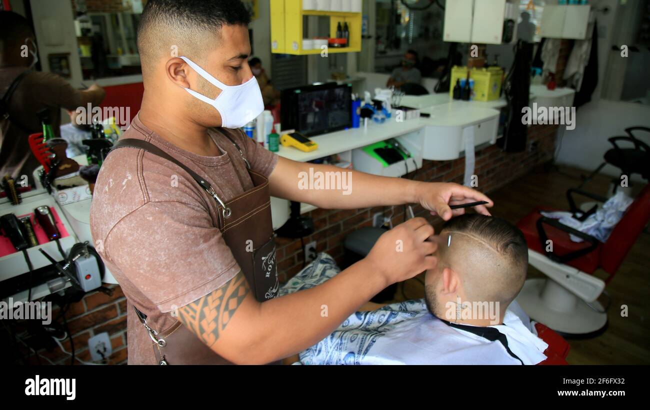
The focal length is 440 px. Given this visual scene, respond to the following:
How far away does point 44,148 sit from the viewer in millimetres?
1834

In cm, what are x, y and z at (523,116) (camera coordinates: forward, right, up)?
(390, 175, 79)

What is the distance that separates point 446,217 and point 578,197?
403cm

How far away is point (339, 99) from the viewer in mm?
2691

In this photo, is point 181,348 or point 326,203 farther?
point 326,203

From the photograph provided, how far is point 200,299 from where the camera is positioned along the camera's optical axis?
0.81 m

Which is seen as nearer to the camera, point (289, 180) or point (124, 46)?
point (289, 180)

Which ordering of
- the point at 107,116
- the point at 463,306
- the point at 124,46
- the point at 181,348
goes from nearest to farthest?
the point at 181,348 < the point at 463,306 < the point at 107,116 < the point at 124,46

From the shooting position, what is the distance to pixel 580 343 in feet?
8.34

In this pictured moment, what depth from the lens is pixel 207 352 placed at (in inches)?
43.1

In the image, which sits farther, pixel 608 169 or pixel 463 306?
pixel 608 169

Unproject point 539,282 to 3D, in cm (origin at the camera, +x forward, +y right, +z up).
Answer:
(304, 147, -54)

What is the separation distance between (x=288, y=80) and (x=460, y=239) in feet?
16.7

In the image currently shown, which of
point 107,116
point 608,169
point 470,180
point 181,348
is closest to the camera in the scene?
point 181,348

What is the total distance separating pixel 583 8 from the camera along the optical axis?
178 inches

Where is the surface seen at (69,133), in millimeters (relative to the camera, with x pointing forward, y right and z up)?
(2020, -1170, 329)

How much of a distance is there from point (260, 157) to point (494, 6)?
2957 millimetres

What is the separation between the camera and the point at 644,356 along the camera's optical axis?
7.88ft

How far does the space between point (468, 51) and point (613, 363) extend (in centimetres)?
313

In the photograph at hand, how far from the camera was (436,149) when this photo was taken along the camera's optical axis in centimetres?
300

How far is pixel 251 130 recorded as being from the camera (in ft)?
7.70

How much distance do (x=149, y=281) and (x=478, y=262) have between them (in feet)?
2.95

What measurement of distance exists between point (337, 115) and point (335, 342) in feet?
5.13
